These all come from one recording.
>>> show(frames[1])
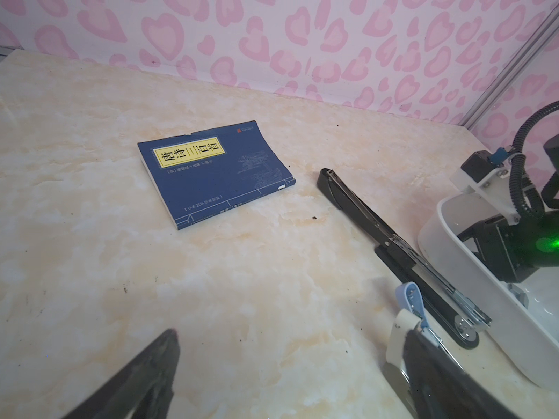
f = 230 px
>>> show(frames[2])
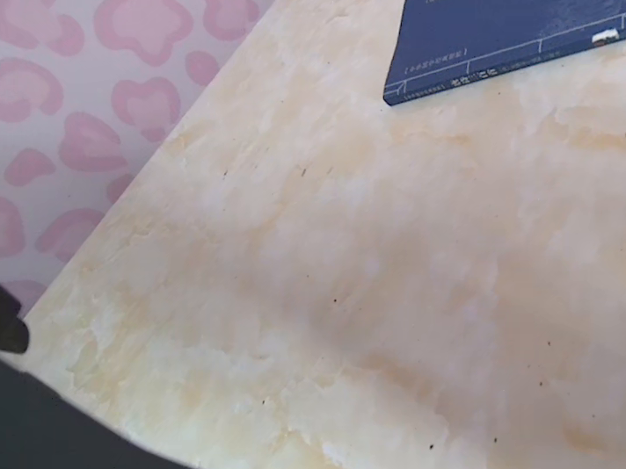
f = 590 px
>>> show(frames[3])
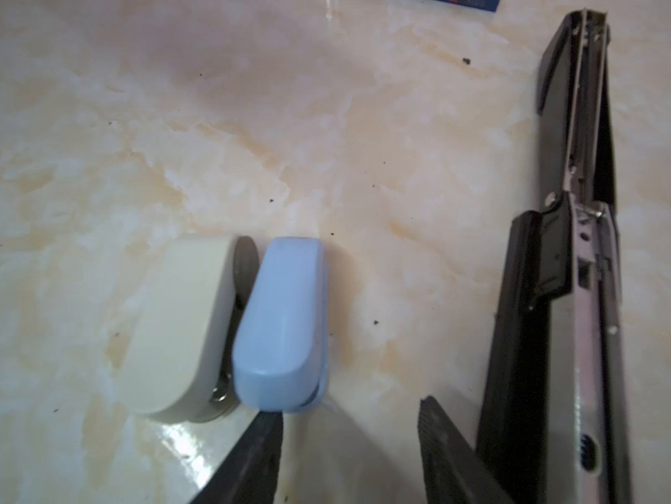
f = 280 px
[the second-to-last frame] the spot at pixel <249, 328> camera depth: 15 inches.
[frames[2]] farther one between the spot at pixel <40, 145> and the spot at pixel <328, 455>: The spot at pixel <40, 145>.
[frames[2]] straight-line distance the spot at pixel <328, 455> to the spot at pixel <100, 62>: 20 inches.
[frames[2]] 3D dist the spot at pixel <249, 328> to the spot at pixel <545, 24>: 10 inches.
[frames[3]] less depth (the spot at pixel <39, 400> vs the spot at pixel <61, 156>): The spot at pixel <39, 400>.
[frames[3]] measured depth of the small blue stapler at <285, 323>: 3 inches.
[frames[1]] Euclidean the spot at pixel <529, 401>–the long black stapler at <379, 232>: 9 inches.
